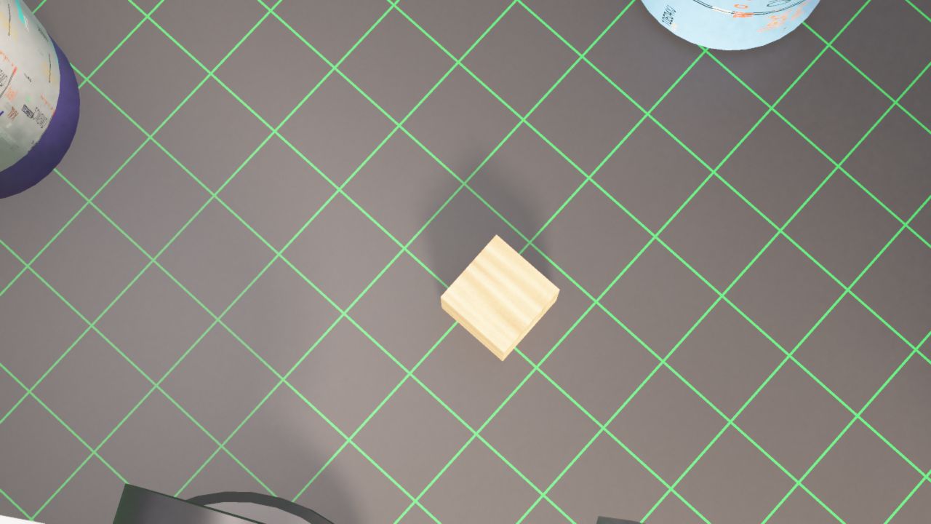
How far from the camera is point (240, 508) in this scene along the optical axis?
0.74m

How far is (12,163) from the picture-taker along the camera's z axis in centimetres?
75.0

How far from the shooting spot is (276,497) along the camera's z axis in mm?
741

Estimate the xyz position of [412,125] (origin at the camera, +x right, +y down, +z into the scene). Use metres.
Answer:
(-0.021, -0.054, 0.794)

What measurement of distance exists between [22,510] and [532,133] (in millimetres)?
248

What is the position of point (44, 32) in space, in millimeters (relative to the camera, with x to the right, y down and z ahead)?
(-157, -86, 747)

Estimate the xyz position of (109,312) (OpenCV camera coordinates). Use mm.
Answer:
(-140, 20, 783)

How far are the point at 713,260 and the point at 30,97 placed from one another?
0.27 meters

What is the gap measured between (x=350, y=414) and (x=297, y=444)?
0.078ft

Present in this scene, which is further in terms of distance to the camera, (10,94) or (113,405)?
(113,405)

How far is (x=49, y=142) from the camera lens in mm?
766

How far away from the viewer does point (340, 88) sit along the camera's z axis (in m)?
0.80

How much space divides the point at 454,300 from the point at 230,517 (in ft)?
0.51

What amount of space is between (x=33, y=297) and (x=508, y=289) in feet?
0.62

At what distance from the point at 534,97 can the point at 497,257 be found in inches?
3.06

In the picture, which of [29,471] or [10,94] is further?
[29,471]

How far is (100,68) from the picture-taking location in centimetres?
79.8

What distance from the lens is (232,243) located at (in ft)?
2.58

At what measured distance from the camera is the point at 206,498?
2.427ft

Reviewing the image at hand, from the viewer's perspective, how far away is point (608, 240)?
0.79 metres
